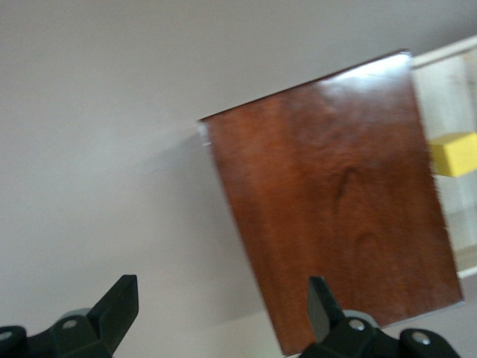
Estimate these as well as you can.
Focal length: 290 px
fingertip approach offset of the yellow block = 24 cm
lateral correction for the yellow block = Right
